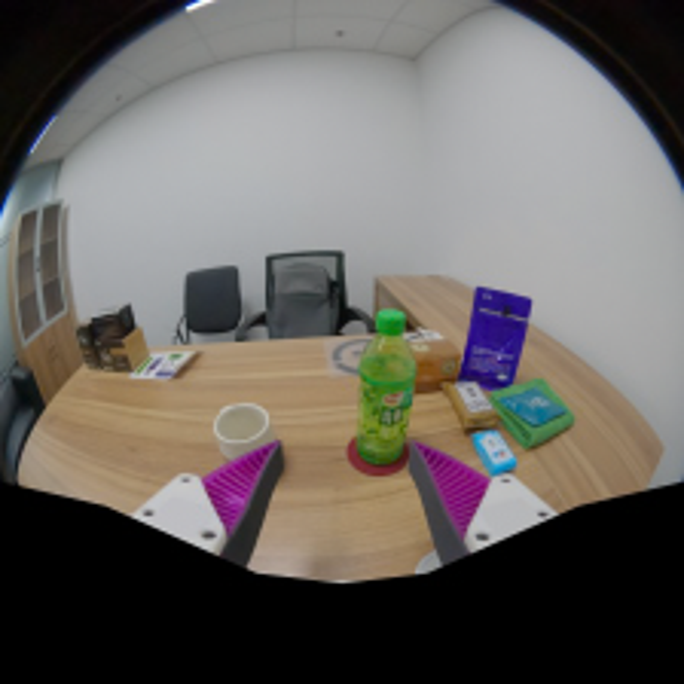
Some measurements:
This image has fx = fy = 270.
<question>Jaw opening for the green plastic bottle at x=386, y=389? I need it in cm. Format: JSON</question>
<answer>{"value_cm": 5.8}</answer>
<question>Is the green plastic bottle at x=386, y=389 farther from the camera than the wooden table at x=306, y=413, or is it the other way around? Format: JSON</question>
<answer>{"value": "wooden table"}</answer>
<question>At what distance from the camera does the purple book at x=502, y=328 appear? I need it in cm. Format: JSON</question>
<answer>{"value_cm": 44.2}</answer>
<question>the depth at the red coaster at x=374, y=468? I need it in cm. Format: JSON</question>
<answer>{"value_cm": 32.5}</answer>
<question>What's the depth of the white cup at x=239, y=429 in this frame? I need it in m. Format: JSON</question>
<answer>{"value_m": 0.339}</answer>
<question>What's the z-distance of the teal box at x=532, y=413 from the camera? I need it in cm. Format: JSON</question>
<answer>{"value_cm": 34.5}</answer>
